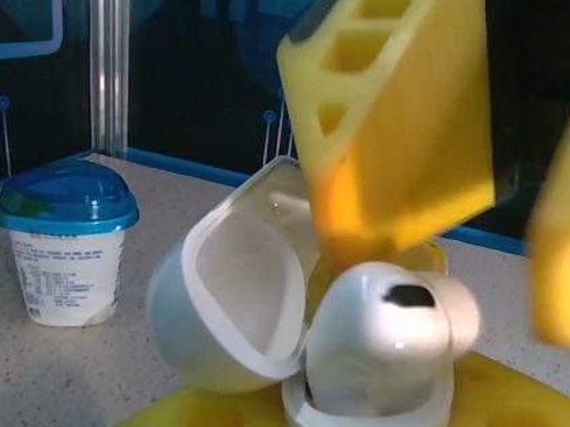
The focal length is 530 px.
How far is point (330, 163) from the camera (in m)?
0.068
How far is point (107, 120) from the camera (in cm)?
80.8
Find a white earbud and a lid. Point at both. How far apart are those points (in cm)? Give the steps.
White earbud: at (390, 326), depth ≈ 5.9 cm
Lid: at (72, 197), depth ≈ 39.6 cm
Offset across the image ≈ 22.3 cm
Depth offset = 39.6 - 5.9 = 33.7 cm
Total distance = √(offset across the image² + depth offset²) = √(22.3² + 33.7²) = 40.4 cm
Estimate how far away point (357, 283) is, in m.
0.061
